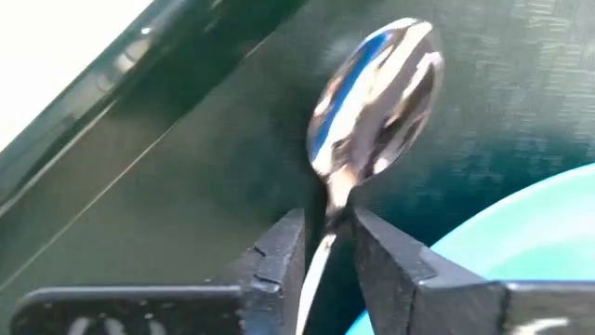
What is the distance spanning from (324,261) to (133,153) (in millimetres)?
77

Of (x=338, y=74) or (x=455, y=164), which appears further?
(x=455, y=164)

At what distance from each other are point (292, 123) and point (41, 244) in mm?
94

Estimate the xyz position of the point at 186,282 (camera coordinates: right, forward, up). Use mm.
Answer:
(-44, 115, -43)

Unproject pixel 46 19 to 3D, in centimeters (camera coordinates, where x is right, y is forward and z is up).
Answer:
(-7.3, 8.6, 4.3)

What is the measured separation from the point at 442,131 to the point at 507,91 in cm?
2.8

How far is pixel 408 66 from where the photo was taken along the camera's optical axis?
0.09m

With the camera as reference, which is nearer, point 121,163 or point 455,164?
point 121,163

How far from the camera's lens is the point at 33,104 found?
0.09m

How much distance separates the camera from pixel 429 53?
0.292 feet

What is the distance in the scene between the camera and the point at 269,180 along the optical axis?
0.11 metres

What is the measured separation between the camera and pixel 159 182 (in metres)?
0.10

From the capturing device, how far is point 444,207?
0.399 feet

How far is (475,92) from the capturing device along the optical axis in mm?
109

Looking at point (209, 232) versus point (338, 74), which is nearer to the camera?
point (338, 74)

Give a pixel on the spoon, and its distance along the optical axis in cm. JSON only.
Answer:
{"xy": [376, 98], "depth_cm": 8.8}

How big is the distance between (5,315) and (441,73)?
0.17 meters

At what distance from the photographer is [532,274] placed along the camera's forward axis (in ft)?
0.39
